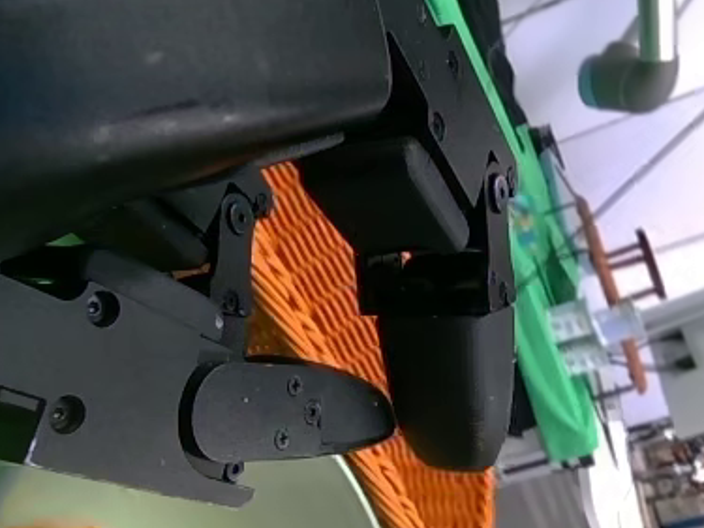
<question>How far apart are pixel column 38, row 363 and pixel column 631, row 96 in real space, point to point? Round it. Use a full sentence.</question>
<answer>Taking depth into account, pixel column 38, row 363 and pixel column 631, row 96 are 1.5 metres apart.</answer>
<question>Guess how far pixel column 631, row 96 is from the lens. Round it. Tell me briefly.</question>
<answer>Pixel column 631, row 96 is at a depth of 1.5 metres.</answer>
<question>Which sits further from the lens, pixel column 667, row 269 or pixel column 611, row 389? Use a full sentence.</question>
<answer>Comparing pixel column 667, row 269 and pixel column 611, row 389, the more distant object is pixel column 667, row 269.</answer>
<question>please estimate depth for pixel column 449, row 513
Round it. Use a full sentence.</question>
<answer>Seen from the camera, pixel column 449, row 513 lies at a depth of 0.4 metres.</answer>
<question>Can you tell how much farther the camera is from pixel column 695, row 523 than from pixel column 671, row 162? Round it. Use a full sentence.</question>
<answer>Measured from the camera, pixel column 695, row 523 sits behind pixel column 671, row 162 by 3.5 metres.</answer>
